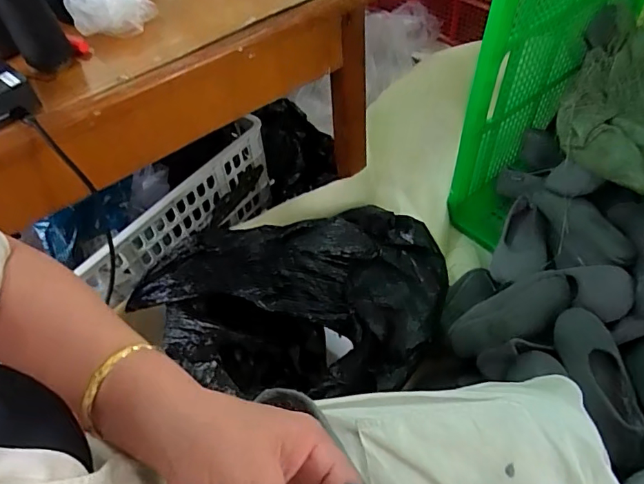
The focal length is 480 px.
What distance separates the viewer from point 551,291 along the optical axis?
32.47 inches

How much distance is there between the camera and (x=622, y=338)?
792 mm

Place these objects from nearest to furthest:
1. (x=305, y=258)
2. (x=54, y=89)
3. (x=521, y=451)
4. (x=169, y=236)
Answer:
(x=521, y=451)
(x=54, y=89)
(x=305, y=258)
(x=169, y=236)

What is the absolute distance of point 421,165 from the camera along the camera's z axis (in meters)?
1.28

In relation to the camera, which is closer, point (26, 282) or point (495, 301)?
point (26, 282)

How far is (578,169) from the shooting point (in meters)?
0.94

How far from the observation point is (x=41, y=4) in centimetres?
51.0

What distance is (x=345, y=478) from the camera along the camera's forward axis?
26.2 centimetres

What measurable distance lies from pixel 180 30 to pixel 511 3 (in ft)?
1.65

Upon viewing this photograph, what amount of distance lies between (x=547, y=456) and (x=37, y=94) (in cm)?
58.3

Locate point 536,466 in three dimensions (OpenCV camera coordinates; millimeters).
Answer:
(174, 181, 382)

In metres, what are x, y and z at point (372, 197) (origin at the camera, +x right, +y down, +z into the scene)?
(0.113, -0.096, 1.063)

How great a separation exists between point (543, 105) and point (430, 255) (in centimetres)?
47.3

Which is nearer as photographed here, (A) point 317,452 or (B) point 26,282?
(A) point 317,452

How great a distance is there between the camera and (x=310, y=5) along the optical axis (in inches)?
24.03

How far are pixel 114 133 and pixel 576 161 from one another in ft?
2.74

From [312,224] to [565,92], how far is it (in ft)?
2.22

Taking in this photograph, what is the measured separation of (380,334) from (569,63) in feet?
2.32

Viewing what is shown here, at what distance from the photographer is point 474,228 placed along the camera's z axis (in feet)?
3.63

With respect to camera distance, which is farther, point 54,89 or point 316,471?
point 54,89

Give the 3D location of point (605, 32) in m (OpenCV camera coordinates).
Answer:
(0.566, -0.416, 0.949)

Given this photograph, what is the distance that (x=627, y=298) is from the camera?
77.9 centimetres

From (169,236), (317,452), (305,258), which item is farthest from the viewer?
(169,236)
